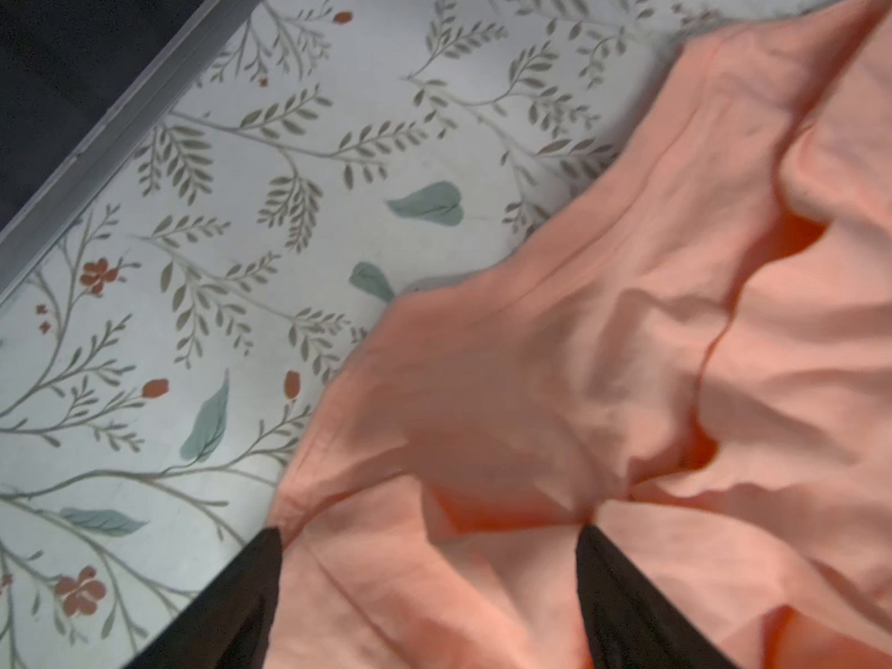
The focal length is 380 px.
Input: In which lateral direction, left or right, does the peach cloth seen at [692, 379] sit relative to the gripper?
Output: right
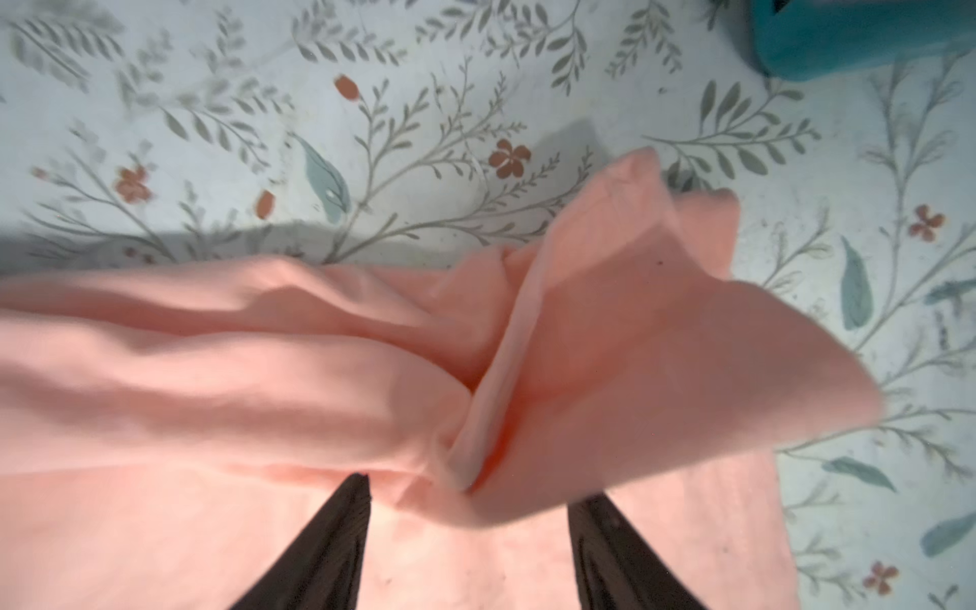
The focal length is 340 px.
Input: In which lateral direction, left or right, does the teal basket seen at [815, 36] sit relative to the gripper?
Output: right
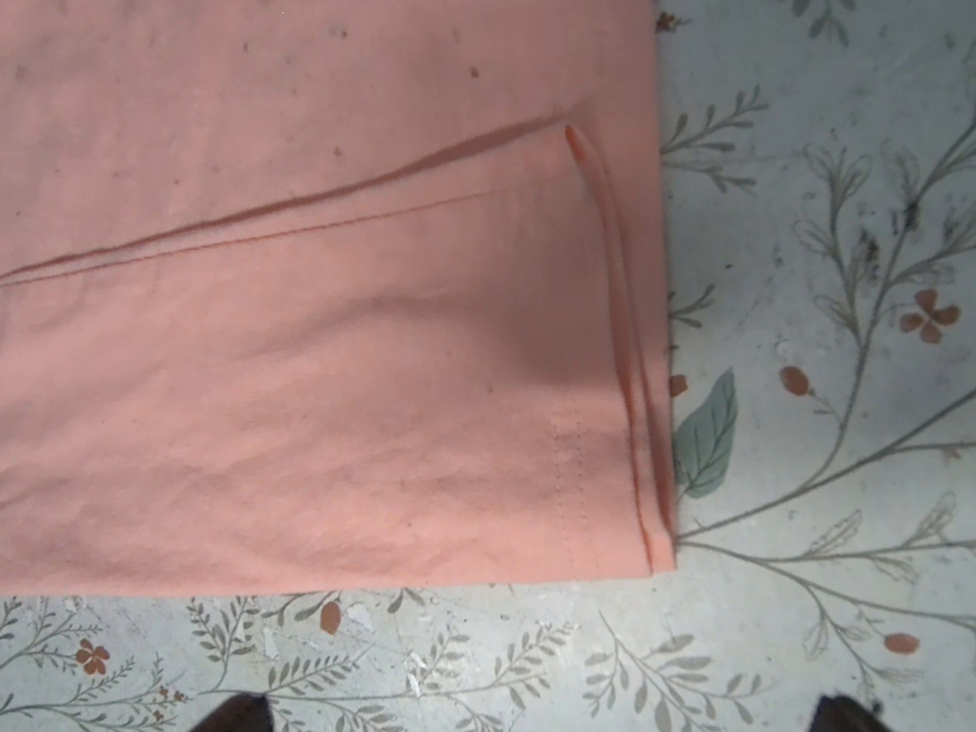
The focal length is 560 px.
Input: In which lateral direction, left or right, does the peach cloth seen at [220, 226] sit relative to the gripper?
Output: left
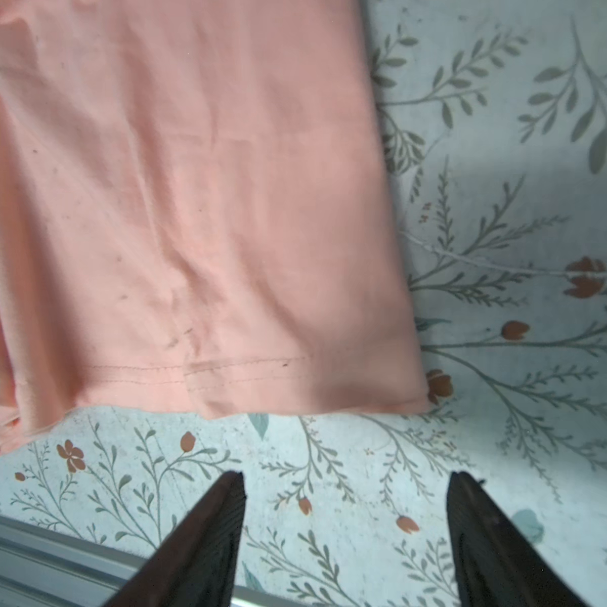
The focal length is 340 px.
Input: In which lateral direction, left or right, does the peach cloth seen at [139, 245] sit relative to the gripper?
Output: left
